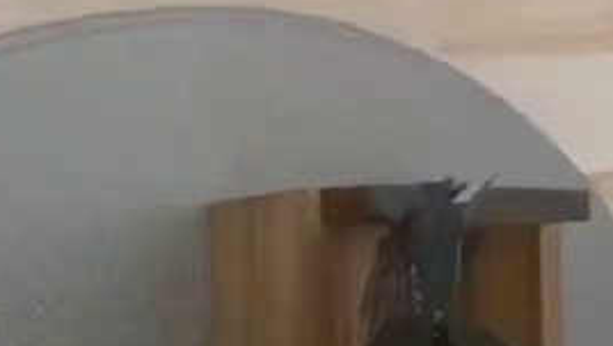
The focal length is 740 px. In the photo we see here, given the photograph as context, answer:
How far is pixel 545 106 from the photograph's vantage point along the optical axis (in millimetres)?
265

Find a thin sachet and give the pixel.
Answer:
(435,241)

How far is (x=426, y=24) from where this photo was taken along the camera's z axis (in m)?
0.24

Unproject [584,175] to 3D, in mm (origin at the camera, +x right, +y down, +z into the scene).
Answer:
(105, 1, 272)

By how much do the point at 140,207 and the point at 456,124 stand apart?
10.8cm

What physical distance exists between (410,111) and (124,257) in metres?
0.10

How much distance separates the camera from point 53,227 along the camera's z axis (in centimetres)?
17.8

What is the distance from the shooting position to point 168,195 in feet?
0.63

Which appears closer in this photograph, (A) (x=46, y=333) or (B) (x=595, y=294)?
(A) (x=46, y=333)

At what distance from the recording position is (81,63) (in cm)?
18.5

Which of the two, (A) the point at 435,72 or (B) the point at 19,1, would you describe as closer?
(B) the point at 19,1

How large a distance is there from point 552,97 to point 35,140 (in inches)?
7.01

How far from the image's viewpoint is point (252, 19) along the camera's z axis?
8.26 inches

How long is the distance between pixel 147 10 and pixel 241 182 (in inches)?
1.96

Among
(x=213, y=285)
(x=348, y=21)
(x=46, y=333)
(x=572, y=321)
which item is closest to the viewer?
(x=46, y=333)

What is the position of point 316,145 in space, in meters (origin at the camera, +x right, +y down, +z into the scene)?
(0.003, -0.008, 0.215)

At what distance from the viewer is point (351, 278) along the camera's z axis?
16.3 cm

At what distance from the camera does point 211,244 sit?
196 millimetres
